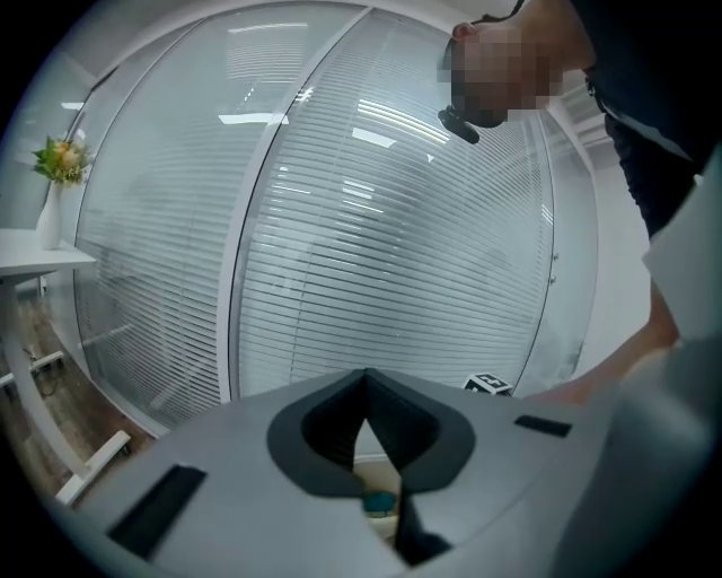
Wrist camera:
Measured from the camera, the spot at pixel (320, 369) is 40.2 centimetres away.
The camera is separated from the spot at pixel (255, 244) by 34.4 centimetres.
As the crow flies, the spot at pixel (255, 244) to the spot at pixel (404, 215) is 35.5 centimetres.
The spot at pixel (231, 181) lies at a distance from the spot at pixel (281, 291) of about 29.4 centimetres.
